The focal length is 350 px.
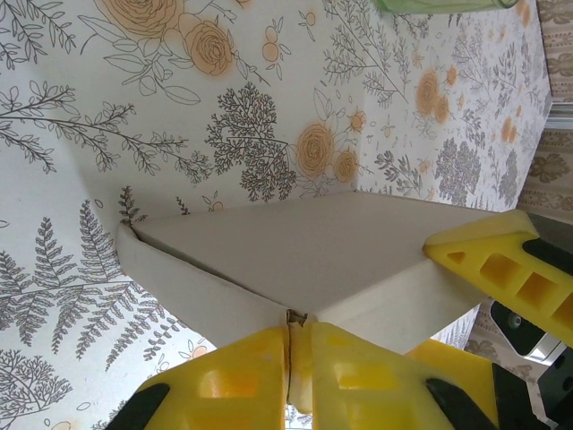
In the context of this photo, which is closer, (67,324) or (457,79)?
(67,324)

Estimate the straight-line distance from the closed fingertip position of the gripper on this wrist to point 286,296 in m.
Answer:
0.016

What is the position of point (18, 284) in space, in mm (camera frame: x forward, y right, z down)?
(154, -121, 31)

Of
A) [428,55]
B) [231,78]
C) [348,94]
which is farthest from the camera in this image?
[428,55]

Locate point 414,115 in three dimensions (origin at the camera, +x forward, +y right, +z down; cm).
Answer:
(35.1, 12.6, -10.1)

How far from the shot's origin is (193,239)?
16.0 centimetres

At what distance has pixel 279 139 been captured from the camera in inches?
9.39

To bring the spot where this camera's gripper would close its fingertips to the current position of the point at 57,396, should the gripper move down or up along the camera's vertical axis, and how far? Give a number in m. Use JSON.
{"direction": "down", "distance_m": 0.058}

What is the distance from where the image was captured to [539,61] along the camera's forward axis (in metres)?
0.589

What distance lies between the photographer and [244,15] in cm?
19.9

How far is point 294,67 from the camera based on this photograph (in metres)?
0.233

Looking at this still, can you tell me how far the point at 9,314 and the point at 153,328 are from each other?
0.072m

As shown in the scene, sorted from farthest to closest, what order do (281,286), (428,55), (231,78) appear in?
(428,55), (231,78), (281,286)

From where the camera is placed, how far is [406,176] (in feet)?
1.209

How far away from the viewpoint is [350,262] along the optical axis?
5.34 inches

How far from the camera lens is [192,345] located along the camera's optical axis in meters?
0.229

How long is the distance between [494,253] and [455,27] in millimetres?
346

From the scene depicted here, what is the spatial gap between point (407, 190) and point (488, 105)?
220 millimetres

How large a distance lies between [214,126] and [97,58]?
67 mm

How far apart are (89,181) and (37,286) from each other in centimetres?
5.4

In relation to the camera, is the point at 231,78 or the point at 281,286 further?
the point at 231,78

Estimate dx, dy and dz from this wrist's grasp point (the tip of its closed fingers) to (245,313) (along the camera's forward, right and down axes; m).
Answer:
(0.018, -0.016, -0.003)

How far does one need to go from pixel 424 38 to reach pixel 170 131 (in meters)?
0.273

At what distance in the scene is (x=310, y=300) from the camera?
0.340 ft

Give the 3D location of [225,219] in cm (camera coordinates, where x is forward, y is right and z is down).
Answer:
(19.7, -3.6, 0.2)

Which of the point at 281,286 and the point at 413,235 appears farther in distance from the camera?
the point at 413,235

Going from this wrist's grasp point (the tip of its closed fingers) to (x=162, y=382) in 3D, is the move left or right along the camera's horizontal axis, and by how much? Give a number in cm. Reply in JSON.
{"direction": "left", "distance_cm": 2.6}
